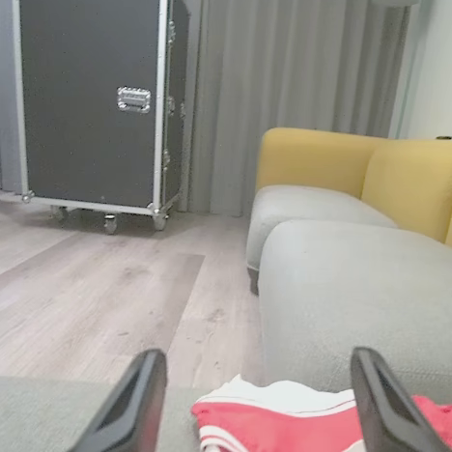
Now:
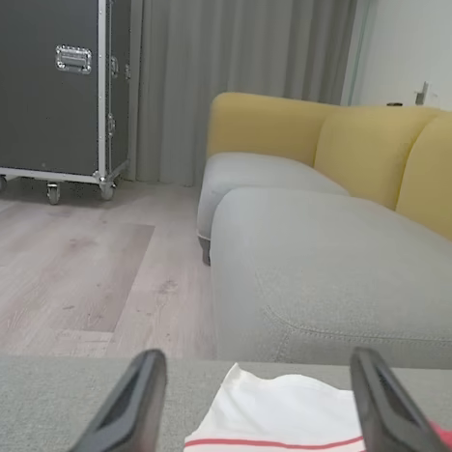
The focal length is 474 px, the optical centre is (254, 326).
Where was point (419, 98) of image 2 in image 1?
out of view
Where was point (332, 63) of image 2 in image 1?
[381, 97]
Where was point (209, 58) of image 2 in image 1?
[260, 95]
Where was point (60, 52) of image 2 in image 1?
[121, 93]
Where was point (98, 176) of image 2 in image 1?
[153, 208]
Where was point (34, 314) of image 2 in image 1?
[91, 339]
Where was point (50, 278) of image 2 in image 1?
[106, 305]
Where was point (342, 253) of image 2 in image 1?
[393, 288]
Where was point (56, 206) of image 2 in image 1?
[112, 236]
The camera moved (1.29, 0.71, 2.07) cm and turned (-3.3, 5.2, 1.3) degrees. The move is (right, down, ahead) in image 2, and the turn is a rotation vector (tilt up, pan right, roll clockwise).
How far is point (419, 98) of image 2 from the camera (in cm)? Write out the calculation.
Same point in image 1: out of view, so can't triangulate
Depth ≈ 218.2 cm
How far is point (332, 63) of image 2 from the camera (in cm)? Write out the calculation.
Same point in image 1: (381, 97)
Lens distortion: small
With the camera's turn undone = (381, 97) rotated by (3.3, -5.2, -1.3) degrees = (333, 65)
Parallax in y = 65 - 63 = 2 px, too small to triangulate
Depth ≈ 332.2 cm
